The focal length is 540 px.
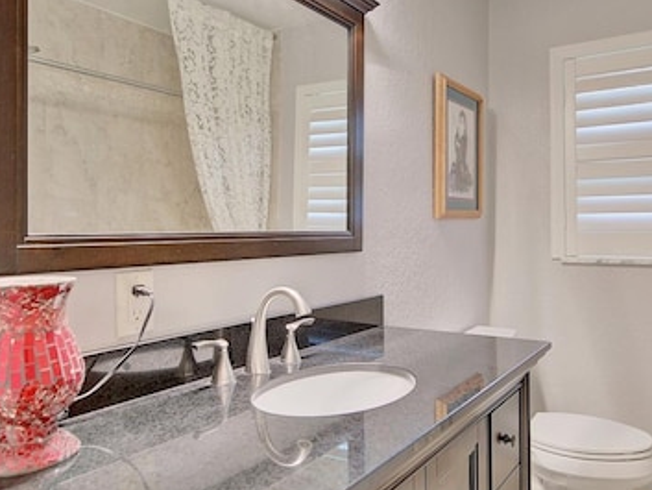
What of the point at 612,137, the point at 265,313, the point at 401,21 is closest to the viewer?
the point at 265,313

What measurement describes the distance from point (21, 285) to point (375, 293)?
1.17 meters

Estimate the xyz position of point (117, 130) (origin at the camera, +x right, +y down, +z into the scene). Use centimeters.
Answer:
(-39, -22, 107)

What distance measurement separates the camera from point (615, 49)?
7.37ft

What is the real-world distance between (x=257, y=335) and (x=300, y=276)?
0.91 ft

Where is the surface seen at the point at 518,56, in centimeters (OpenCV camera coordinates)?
(94, -92, 253)

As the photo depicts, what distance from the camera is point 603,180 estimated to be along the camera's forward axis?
229 centimetres

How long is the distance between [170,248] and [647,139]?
202 cm

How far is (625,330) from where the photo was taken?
227 centimetres

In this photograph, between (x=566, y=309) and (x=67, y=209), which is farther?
(x=566, y=309)

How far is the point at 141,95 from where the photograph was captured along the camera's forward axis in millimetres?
1108

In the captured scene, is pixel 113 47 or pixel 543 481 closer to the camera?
pixel 113 47

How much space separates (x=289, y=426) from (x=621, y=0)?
2355mm

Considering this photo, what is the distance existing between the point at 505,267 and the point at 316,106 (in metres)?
1.50

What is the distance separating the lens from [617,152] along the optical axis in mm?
2244

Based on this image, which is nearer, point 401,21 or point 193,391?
point 193,391

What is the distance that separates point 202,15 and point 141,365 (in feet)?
2.46

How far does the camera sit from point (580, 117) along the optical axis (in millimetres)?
2349

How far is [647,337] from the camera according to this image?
7.28ft

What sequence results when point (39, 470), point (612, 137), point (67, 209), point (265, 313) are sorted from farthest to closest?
point (612, 137)
point (265, 313)
point (67, 209)
point (39, 470)

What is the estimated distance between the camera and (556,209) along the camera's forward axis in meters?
2.42

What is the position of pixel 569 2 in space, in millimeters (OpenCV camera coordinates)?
(1137, -1129, 2379)

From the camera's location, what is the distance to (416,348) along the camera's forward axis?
4.81ft
